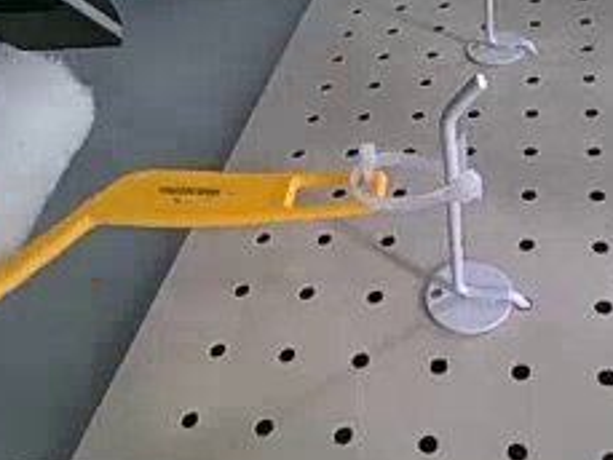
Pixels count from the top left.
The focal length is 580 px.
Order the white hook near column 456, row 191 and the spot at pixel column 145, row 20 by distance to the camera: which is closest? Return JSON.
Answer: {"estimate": "white hook near column 456, row 191"}
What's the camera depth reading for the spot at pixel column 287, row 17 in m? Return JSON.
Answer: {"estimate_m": 0.472}
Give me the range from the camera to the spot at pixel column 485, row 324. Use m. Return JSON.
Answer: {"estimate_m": 0.204}
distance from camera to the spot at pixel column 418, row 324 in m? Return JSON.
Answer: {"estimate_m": 0.214}
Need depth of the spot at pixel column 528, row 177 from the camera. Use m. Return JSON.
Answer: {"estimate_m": 0.250}
